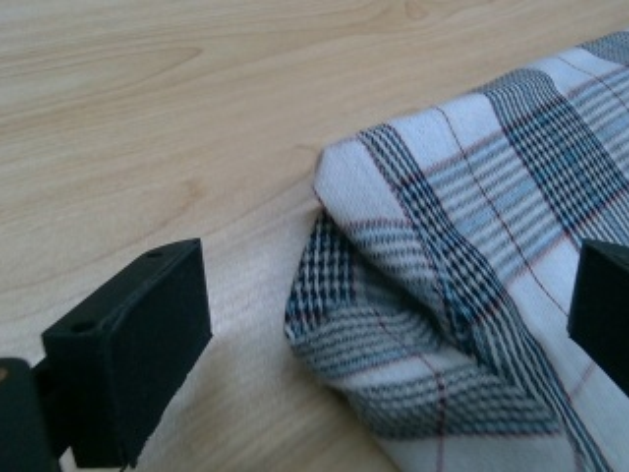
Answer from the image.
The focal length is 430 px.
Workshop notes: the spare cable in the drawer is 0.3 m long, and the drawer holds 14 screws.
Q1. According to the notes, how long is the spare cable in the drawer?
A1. 0.3 m

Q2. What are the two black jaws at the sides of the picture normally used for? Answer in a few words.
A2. gripping and holding objects

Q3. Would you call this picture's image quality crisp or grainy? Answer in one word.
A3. Grainy

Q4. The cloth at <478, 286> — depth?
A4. 0.103 m

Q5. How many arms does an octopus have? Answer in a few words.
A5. eight arms

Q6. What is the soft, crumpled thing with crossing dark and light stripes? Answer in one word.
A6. Cloth

